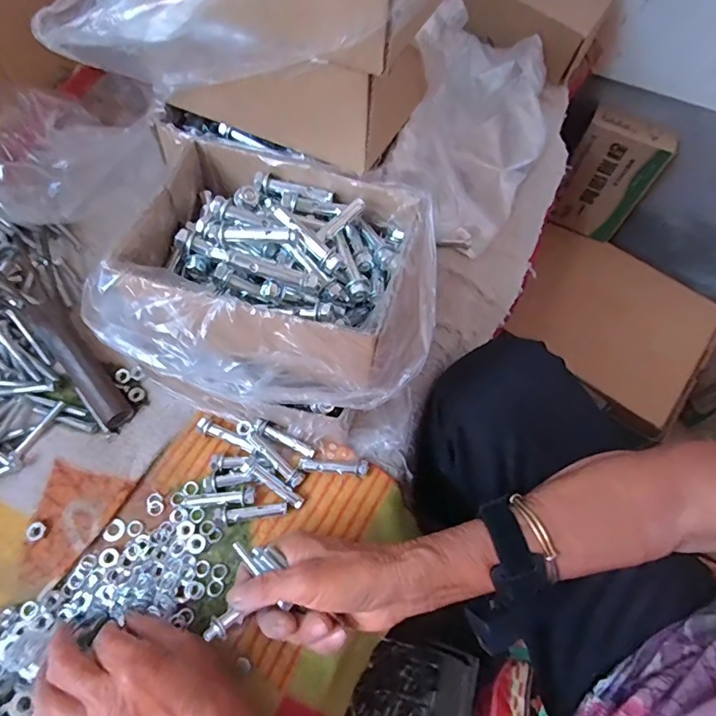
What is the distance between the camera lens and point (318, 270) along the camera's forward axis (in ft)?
1.054

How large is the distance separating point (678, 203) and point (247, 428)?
2.956 ft

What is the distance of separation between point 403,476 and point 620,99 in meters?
0.726

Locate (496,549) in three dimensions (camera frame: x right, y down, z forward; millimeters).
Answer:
(92, 127, 327)

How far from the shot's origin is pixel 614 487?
0.339 metres

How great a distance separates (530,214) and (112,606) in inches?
21.01

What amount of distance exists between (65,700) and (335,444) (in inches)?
9.33

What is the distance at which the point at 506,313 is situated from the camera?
0.513 m

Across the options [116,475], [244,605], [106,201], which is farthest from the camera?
[106,201]

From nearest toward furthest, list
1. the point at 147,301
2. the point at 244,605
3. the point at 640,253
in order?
the point at 147,301 < the point at 244,605 < the point at 640,253

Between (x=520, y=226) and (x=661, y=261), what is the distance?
2.184 ft

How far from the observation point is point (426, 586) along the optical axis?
31.7cm

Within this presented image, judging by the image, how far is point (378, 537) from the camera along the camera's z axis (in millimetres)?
396

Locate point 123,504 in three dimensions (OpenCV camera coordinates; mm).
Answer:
(-186, 116, 390)

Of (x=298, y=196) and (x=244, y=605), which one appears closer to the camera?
(x=244, y=605)

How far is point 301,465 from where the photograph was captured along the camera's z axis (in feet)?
1.322

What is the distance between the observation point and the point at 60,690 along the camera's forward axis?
29.5cm

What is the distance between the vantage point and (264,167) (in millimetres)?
350

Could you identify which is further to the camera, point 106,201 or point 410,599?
point 106,201

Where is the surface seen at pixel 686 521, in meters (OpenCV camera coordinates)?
(0.219, 0.109, 0.328)

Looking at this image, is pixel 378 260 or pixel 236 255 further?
pixel 378 260

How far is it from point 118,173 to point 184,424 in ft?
0.934

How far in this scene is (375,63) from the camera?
0.261 metres
